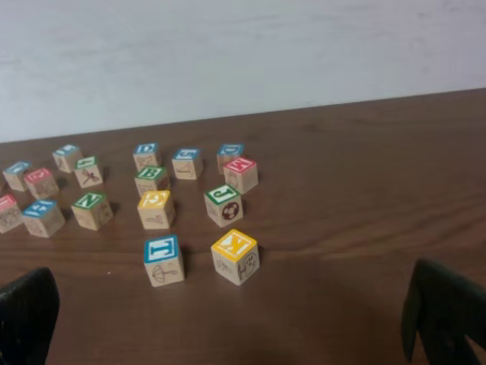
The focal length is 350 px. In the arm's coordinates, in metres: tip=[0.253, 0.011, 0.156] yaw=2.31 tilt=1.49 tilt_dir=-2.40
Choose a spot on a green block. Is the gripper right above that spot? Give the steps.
Green block: pixel (223, 193)
Where the gripper would land: below the image
Offset right in the image ≈ -0.021 m
Offset up in the image ≈ 0.244 m
Image right, in the arm's axes = (cos(yaw), sin(yaw)) = (cos(2.31), sin(2.31)) = (-0.674, 0.739)
Image up, in the arm's axes = (-sin(yaw), cos(yaw)) = (-0.739, -0.674)
Move = offset right * image right + offset up * image up = -0.021 * (-0.674, 0.739) + 0.244 * (-0.739, -0.674) = (-0.166, -0.180) m
New position = tip + move = (0.253, 0.011) + (-0.166, -0.180) = (0.087, -0.169) m
Length of the move = sqrt((-0.166)^2 + (-0.180)^2) = 0.245 m
Lined up (within 0.02 m)? 0.245 >= 0.02, so no
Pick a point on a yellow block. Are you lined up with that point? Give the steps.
Yellow block: pixel (235, 243)
Where the gripper would land: below the image
Offset right in the image ≈ -0.011 m
Offset up in the image ≈ 0.169 m
Image right, in the arm's axes = (cos(yaw), sin(yaw)) = (cos(2.31), sin(2.31)) = (-0.674, 0.739)
Image up, in the arm's axes = (-sin(yaw), cos(yaw)) = (-0.739, -0.674)
Move = offset right * image right + offset up * image up = -0.011 * (-0.674, 0.739) + 0.169 * (-0.739, -0.674) = (-0.117, -0.122) m
New position = tip + move = (0.253, 0.011) + (-0.117, -0.122) = (0.136, -0.111) m
Length of the move = sqrt((-0.117)^2 + (-0.122)^2) = 0.169 m
Lined up (within 0.02 m)? 0.169 >= 0.02, so no
